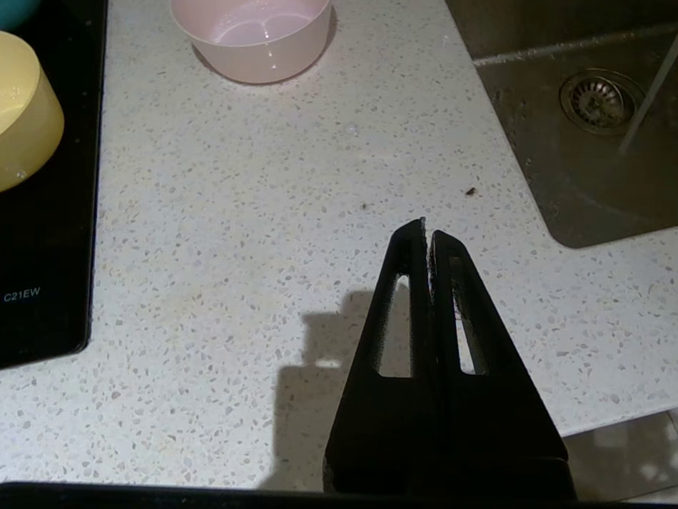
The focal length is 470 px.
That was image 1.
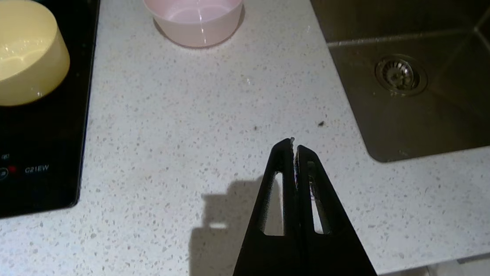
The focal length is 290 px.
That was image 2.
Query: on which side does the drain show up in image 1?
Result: right
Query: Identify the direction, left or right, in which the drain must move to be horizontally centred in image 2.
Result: left
